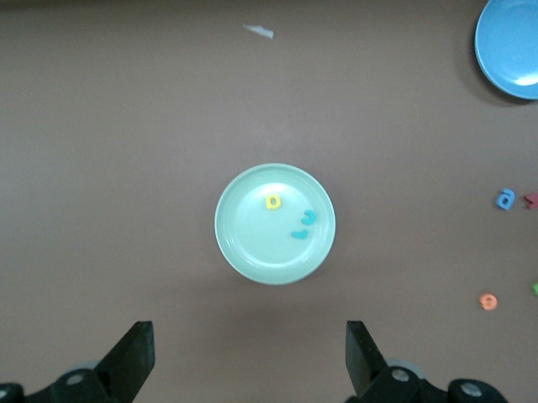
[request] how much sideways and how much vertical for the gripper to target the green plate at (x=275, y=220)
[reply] right 1.6 cm, up 0.2 cm
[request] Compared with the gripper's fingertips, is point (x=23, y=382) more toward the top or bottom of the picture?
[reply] bottom
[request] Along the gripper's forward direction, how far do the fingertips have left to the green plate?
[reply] ~39.0 cm
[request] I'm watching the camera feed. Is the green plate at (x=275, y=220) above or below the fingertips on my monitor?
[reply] above
